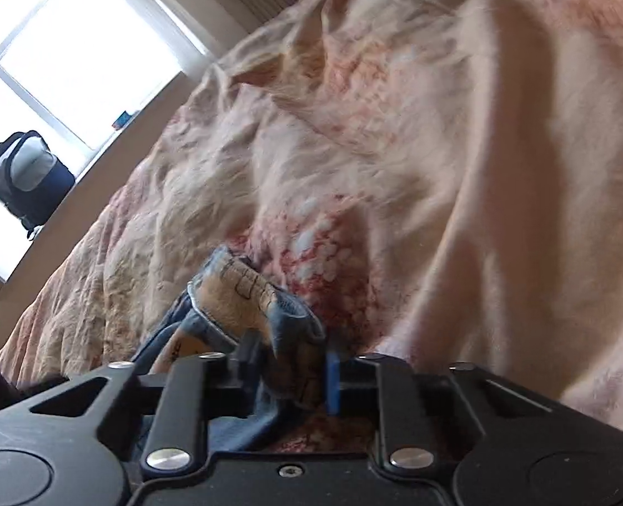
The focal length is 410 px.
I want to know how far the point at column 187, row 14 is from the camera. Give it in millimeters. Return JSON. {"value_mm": 1333}
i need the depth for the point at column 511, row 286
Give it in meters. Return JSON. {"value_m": 0.119}
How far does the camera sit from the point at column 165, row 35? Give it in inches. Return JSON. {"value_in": 55.5}
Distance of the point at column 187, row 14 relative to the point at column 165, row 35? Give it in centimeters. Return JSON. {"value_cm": 14.0}
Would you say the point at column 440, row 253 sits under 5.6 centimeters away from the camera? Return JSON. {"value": false}
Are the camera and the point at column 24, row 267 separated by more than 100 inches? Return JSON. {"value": false}
